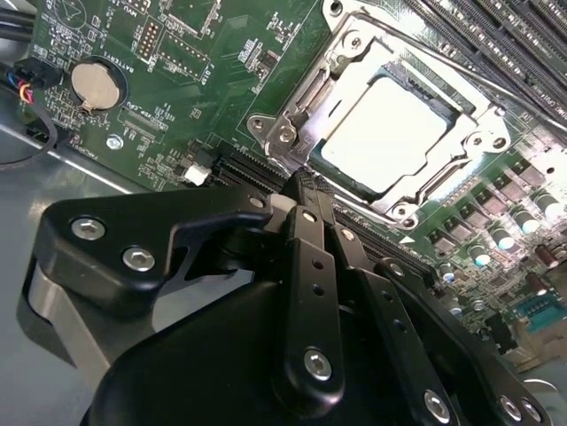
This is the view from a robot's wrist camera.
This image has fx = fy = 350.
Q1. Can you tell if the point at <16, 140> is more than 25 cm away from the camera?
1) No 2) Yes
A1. 1) No

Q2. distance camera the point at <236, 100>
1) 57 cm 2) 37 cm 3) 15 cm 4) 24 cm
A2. 3) 15 cm

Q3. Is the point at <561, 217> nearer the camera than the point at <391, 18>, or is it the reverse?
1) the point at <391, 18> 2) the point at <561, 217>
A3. 1) the point at <391, 18>

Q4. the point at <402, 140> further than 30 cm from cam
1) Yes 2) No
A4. 2) No

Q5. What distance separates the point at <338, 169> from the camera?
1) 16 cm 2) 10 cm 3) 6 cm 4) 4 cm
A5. 1) 16 cm

